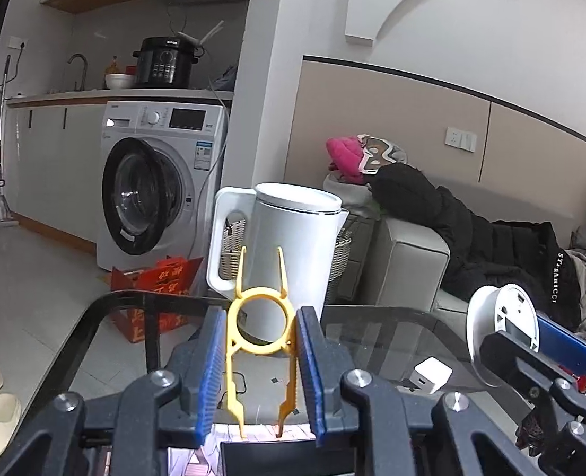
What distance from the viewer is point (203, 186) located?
3.978 feet

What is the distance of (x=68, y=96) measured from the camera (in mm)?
1331

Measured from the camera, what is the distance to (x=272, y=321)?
1.566 ft

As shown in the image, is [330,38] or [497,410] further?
[330,38]

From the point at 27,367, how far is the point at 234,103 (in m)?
1.185

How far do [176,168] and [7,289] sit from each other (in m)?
0.970

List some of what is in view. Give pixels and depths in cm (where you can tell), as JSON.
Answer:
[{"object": "small white charger block", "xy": [431, 375], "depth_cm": 41.4}, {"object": "white kettle", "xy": [291, 250], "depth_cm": 45.0}, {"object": "glass table", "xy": [376, 330]}]

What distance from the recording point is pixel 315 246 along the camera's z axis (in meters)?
0.457

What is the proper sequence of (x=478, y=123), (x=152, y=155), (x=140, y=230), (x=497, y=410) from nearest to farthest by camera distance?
(x=497, y=410) → (x=152, y=155) → (x=140, y=230) → (x=478, y=123)

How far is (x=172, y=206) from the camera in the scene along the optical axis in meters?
1.243

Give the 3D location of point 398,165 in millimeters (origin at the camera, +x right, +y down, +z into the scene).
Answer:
(397, -267, 1159)

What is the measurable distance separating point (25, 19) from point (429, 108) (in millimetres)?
2732

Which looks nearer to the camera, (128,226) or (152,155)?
(152,155)

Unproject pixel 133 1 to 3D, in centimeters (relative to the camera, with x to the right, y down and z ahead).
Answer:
(-106.0, -164.8, 161.9)

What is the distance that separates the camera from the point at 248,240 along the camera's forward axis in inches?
18.90

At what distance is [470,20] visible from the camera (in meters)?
1.310

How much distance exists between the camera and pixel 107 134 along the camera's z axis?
121.3 centimetres

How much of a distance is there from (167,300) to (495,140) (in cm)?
169.6
